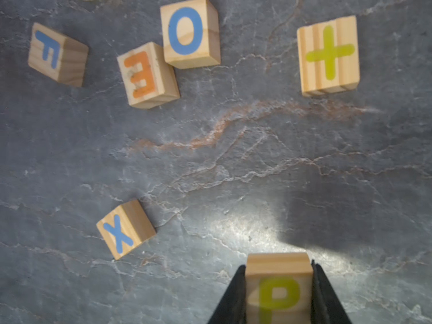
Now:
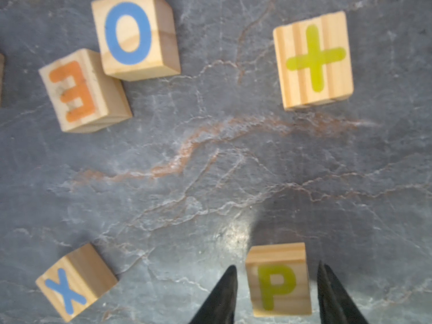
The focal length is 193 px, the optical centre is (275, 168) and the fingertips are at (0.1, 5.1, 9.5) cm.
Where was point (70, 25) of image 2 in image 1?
[139, 25]
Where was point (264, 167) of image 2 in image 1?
[282, 144]
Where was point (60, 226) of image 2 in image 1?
[115, 183]
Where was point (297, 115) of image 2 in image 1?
[312, 101]
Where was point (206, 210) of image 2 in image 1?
[232, 178]
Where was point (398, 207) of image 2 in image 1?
[396, 184]
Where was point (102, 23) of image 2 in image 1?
[167, 22]
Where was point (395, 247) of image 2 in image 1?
[392, 220]
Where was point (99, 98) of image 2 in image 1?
[159, 80]
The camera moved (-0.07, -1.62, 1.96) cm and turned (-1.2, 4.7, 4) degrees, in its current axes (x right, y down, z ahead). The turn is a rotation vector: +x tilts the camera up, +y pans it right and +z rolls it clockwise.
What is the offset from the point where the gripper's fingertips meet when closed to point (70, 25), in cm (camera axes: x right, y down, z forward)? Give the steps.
In image 1: (139, 25)
Lens distortion: small
With the camera's turn undone = (139, 25) rotated by (1.2, -4.7, -4) degrees = (100, 20)
Parallax in x = 100 − 70 = 30 px
Pixels from centre = 100 − 275 = -175 px
Depth = (focal length × move right − pixels from centre × move ahead) ÷ parallax = (193 × (-0.07) − (-175) × 1.96) ÷ 30 = (-13.51 − (-343)) ÷ 30 = 329.49 ÷ 30 = 11.0 cm
Right of the camera ≈ -11.7 cm
Down from the camera ≈ -7.6 cm
From the fingertips = (right, down, depth) − fingertips = (-11.7, -7.6, 11.0) − (0.1, 5.1, 9.5) = (-11.8, -12.7, 1.5) cm
Would the fingertips close on that exact spot? no
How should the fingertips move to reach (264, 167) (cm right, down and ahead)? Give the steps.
In image 1: (282, 144)
Lens distortion: small
With the camera's turn undone = (282, 144) rotated by (1.2, -4.7, -4) degrees = (264, 140)
Parallax in y = 140 − 167 = -27 px
Pixels from centre = 140 − 168 = -28 px
Depth = (focal length × move down − pixels from centre × move ahead) ÷ parallax = (193 × (-1.62) − (-28) × 1.96) ÷ (-27) = (-312.66 − (-54.88)) ÷ (-27) = -257.78 ÷ (-27) = 9.5 cm
Right of the camera = (x − centre x) × depth ÷ focal length = (264 − 275) × 9.5 ÷ 193 = -0.5 cm
Down from the camera = (y − centre y) × depth ÷ focal length = (167 − 168) × 9.5 ÷ 193 = 0.0 cm
From the fingertips = (right, down, depth) − fingertips = (-0.5, 0.0, 9.5) − (0.1, 5.1, 9.5) = (-0.6, -5.1, 0.0) cm
Would the fingertips close on that exact spot? no
